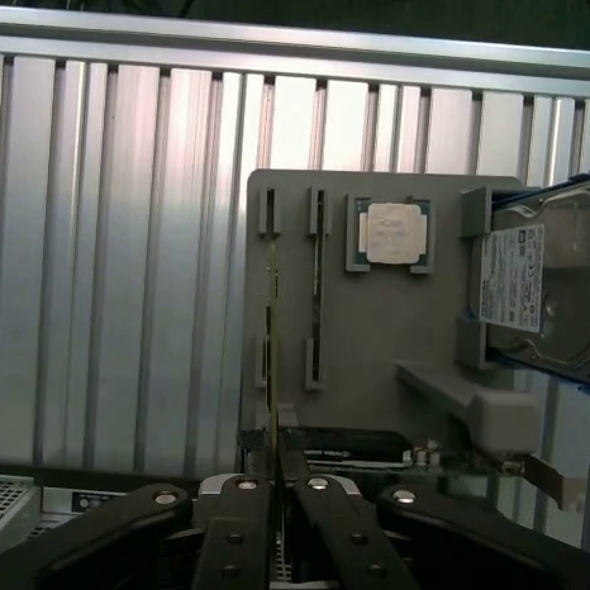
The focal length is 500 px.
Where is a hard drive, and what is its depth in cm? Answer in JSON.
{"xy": [564, 304], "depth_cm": 25.9}
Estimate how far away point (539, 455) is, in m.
0.389
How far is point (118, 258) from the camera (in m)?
0.382
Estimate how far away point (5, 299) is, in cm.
38.3
